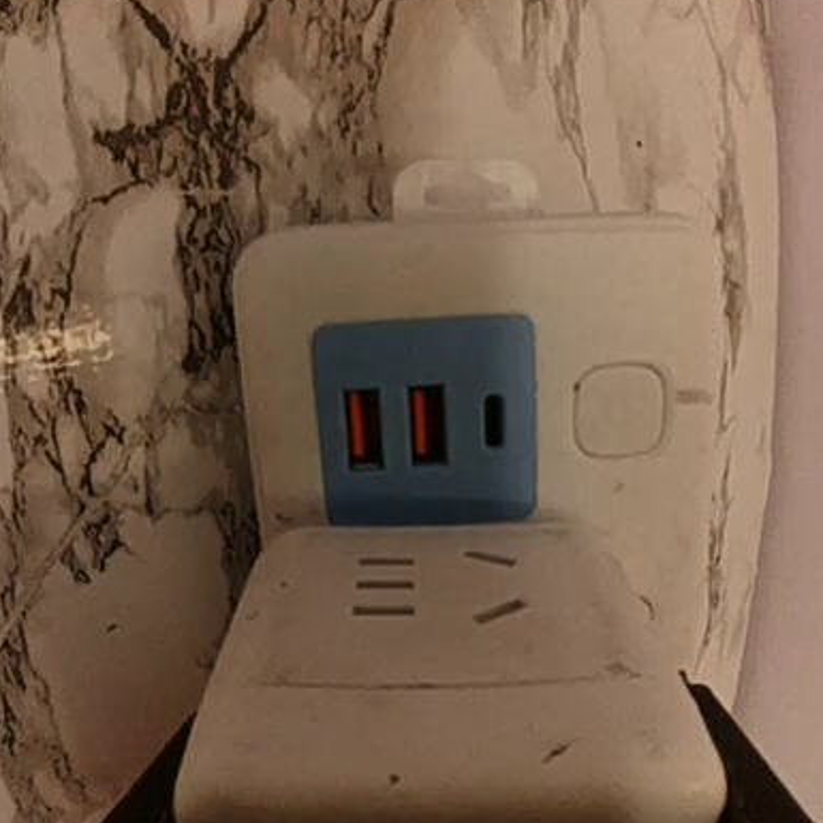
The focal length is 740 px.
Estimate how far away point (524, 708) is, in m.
0.069
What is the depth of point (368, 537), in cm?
10.3
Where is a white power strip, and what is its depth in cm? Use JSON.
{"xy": [631, 296], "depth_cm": 10.4}
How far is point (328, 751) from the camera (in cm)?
6.4
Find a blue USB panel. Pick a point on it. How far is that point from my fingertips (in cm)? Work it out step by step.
Where the fingertips would meet: pixel (429, 749), depth ≈ 9.4 cm
Blue USB panel: pixel (420, 417), depth ≈ 10.6 cm
Ahead = object depth - fingertip depth = 10.6 - 9.4 = 1.2 cm
Right of the fingertips ≈ -0.1 cm
Down from the fingertips ≈ -4.6 cm
Distance = √(ahead² + right² + down²) = √(1.2² + (-0.1)² + (-4.6)²) = 4.8 cm
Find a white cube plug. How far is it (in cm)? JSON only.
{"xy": [439, 704], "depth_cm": 7.0}
